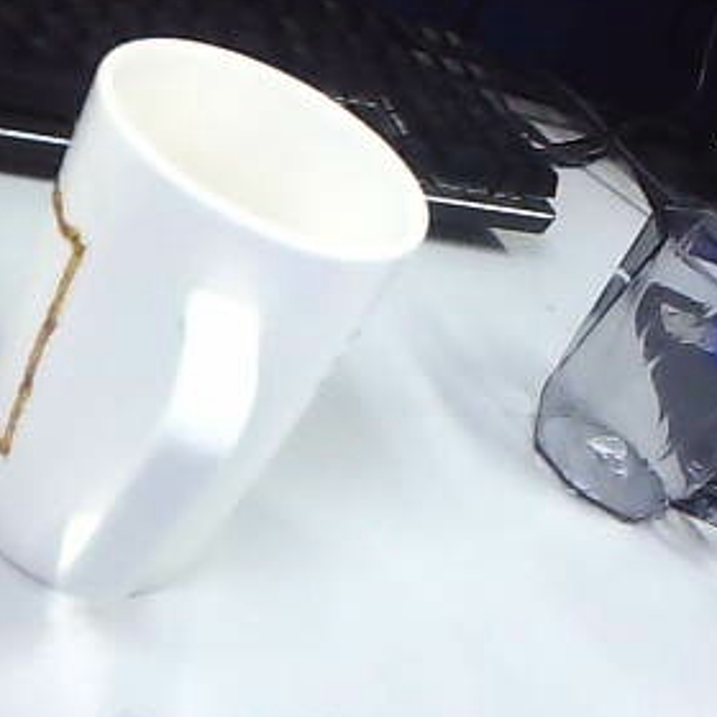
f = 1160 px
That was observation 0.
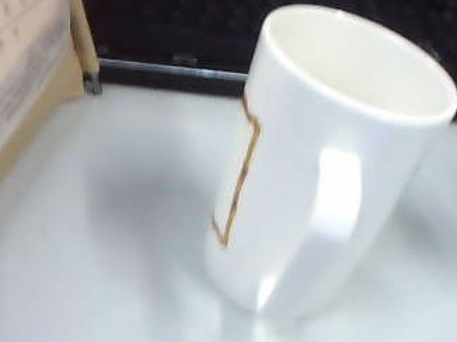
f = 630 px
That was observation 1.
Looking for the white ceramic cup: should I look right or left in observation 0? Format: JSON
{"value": "left"}
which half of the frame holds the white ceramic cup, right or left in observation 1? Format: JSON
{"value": "right"}
